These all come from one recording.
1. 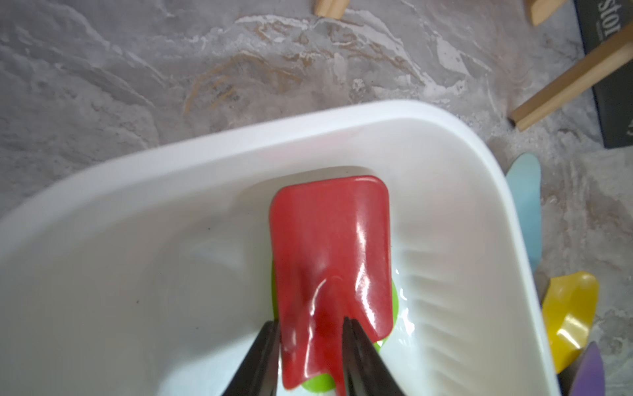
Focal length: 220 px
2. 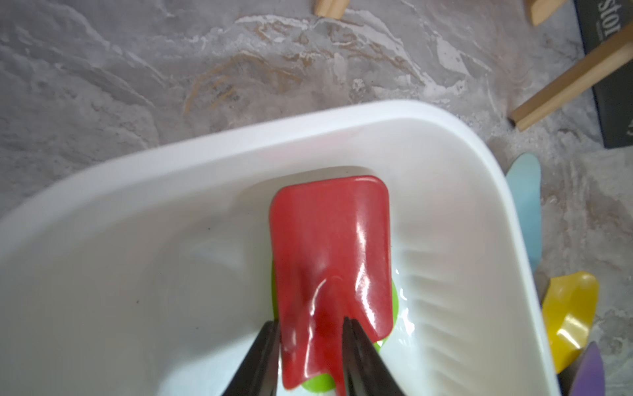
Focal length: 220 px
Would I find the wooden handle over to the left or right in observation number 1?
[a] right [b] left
[a] right
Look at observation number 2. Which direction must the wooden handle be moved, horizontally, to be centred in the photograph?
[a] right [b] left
[b] left
